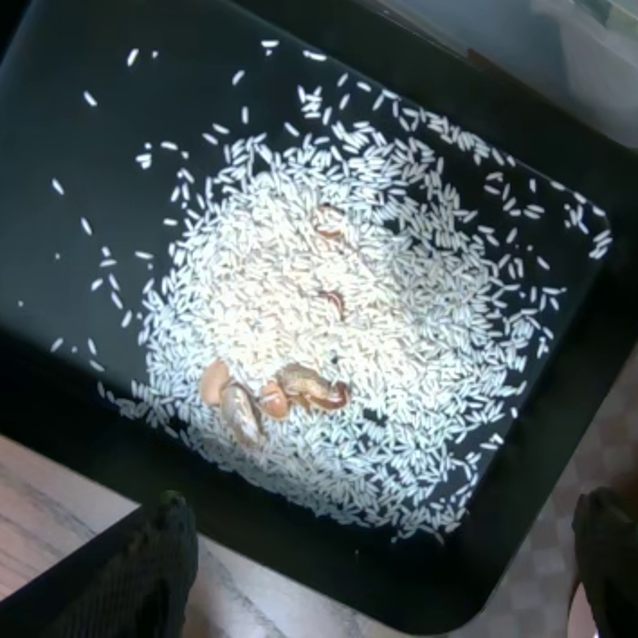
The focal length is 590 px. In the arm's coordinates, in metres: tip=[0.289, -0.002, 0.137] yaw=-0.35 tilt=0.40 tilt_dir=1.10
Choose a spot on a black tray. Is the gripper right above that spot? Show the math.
Black tray: pixel (0, 154)
Spot straight below the gripper: (360, 375)
Gap right in the image ≈ -0.143 m
Gap up in the image ≈ 0.087 m
Image right, in the arm's axes = (cos(yaw), sin(yaw)) = (cos(-0.35), sin(-0.35)) = (0.939, -0.343)
Image up, in the arm's axes = (-sin(yaw), cos(yaw)) = (0.343, 0.939)
Move = gap right × image right + gap up × image up = -0.143 × (0.939, -0.343) + 0.087 × (0.343, 0.939) = (-0.104, 0.131) m
Target = tip + move = (0.289, -0.002) + (-0.104, 0.131) = (0.185, 0.129) m
Length of the move = √((-0.104)² + 0.131²) = 0.167 m
Lined up (within 0.02 m)? 0.167 ≥ 0.02, so no
